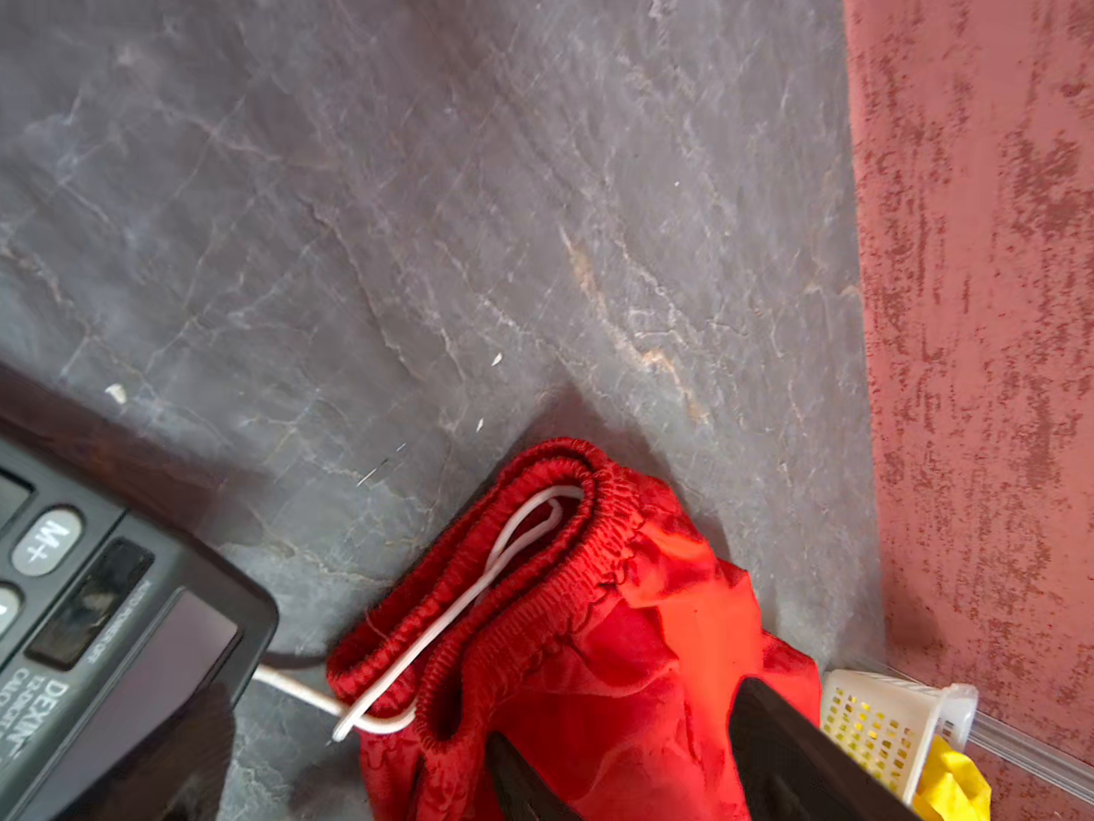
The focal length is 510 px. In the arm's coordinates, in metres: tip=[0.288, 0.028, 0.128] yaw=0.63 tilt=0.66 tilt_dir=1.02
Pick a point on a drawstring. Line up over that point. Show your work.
Drawstring: at (414, 653)
Spot straight below the gripper: (286, 502)
Gap right in the image ≈ 0.037 m
Gap up in the image ≈ -0.061 m
Image right, in the arm's axes = (cos(yaw), sin(yaw)) = (cos(0.63), sin(0.63)) = (0.808, 0.589)
Image up, in the arm's axes = (-sin(yaw), cos(yaw)) = (-0.589, 0.808)
Move = gap right × image right + gap up × image up = 0.037 × (0.808, 0.589) + (-0.061) × (-0.589, 0.808) = (0.066, -0.027) m
New position = tip + move = (0.288, 0.028) + (0.066, -0.027) = (0.354, 0.001) m
Distance to move = √(0.066² + (-0.027)²) = 0.071 m
Lined up to begin with (within 0.02 m)? 0.071 ≥ 0.02, so no
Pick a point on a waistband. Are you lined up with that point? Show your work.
Waistband: at (546, 591)
Spot straight below the gripper: (286, 502)
Gap right in the image ≈ 0.091 m
Gap up in the image ≈ -0.044 m
Image right, in the arm's axes = (cos(yaw), sin(yaw)) = (cos(0.63), sin(0.63)) = (0.808, 0.589)
Image up, in the arm's axes = (-sin(yaw), cos(yaw)) = (-0.589, 0.808)
Move = gap right × image right + gap up × image up = 0.091 × (0.808, 0.589) + (-0.044) × (-0.589, 0.808) = (0.099, 0.018) m
New position = tip + move = (0.288, 0.028) + (0.099, 0.018) = (0.387, 0.046) m
Distance to move = √(0.099² + 0.018²) = 0.101 m
Lined up (within 0.02 m)? 0.101 ≥ 0.02, so no
